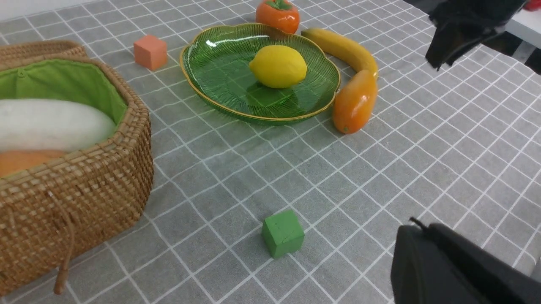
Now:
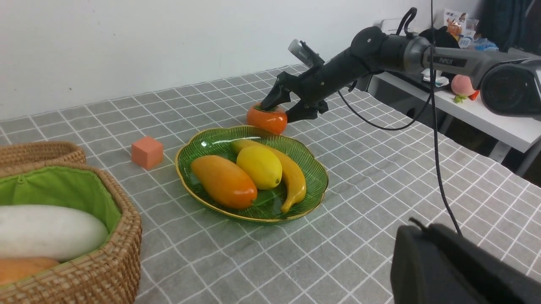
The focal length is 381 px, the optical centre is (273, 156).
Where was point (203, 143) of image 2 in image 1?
[207, 42]
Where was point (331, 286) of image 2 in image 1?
[341, 182]
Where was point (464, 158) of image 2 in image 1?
[484, 58]
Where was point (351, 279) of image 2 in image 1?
[361, 175]
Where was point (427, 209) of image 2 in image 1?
[442, 109]
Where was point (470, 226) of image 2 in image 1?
[485, 126]
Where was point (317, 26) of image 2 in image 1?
out of view
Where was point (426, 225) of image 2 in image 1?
[440, 125]
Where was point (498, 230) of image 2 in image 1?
[514, 129]
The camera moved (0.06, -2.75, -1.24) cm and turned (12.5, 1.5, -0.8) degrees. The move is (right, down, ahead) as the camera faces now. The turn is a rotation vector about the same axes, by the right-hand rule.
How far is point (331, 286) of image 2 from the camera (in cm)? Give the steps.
In image 1: (341, 182)
Lens distortion: small
Corrected for the turn = (341, 182) rotated by (-12.5, -1.5, 0.8) degrees = (332, 269)
Shift in y = 269 - 286 = -17 px
Pixels from centre = 269 - 156 = 113 px
Depth = (focal length × move down - pixels from centre × move ahead) / shift = (381 × (-2.75) - 113 × (-1.24)) / (-17) = (-1047.75 - (-140.12)) / (-17) = -907.63 / (-17) = 53.4 cm
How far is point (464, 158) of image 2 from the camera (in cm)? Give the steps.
In image 1: (484, 58)
Lens distortion: small
Corrected for the turn = (484, 58) rotated by (-12.5, -1.5, 0.8) degrees = (466, 147)
Shift in y = 147 - 158 = -11 px
Pixels from centre = 147 - 156 = -9 px
Depth = (focal length × move down - pixels from centre × move ahead) / shift = (381 × (-2.75) - (-9) × (-1.24)) / (-11) = (-1047.75 - 11.16) / (-11) = -1058.91 / (-11) = 96.3 cm
